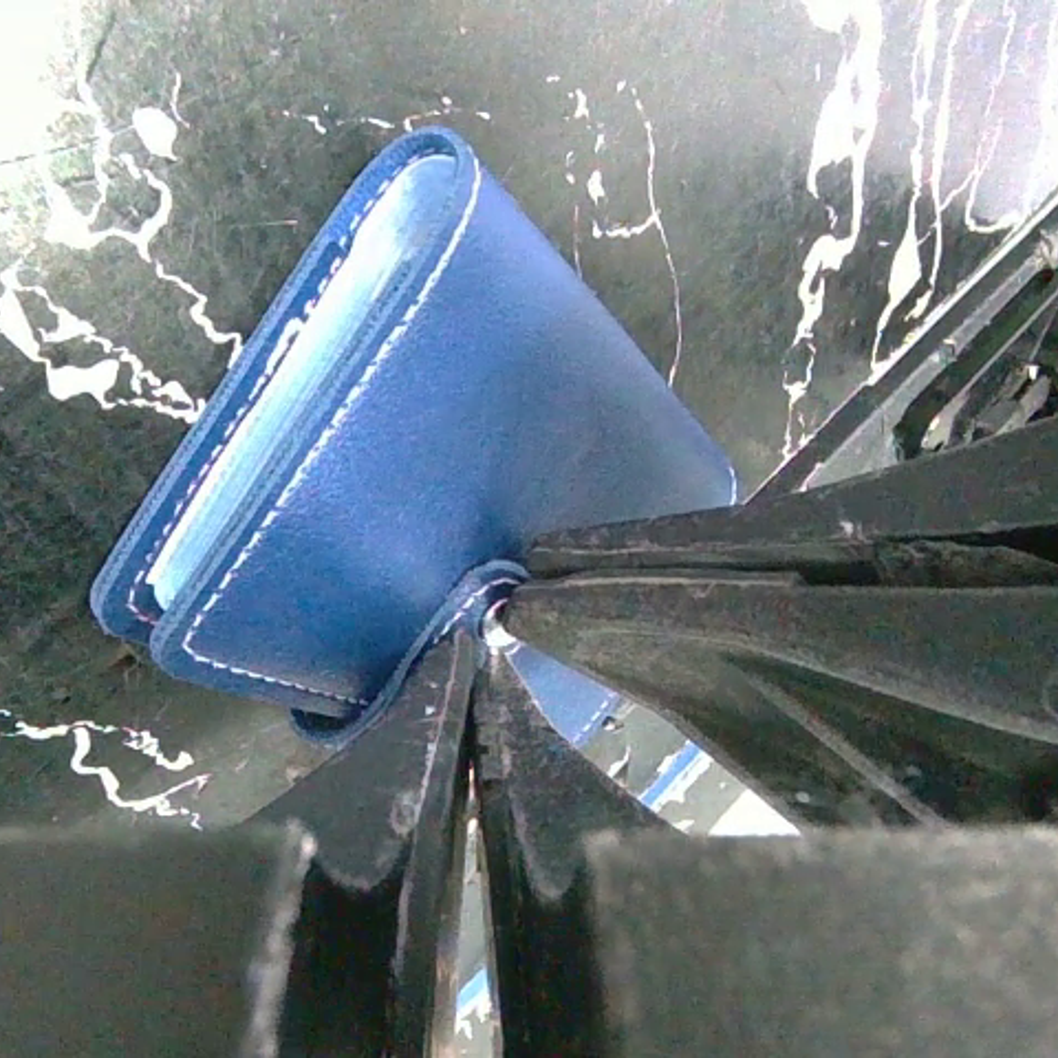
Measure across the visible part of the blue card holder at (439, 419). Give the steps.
Physical size ≈ 7.9 cm
Edges: (157, 662), (594, 295)
Size in the image = √((594 − 157)² + (662 − 295)²) = 571 px
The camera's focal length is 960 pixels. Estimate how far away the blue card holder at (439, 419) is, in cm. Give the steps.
Distance = focal length × physical size ÷ size in the image = 960 × 7.9 ÷ 571 = 13.3 cm
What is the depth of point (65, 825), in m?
0.134
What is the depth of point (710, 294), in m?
0.185
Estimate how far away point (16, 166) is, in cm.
9.4
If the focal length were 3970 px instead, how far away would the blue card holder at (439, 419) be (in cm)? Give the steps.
Distance = focal length × physical size ÷ size in the image = 3970 × 7.9 ÷ 571 = 54.9 cm
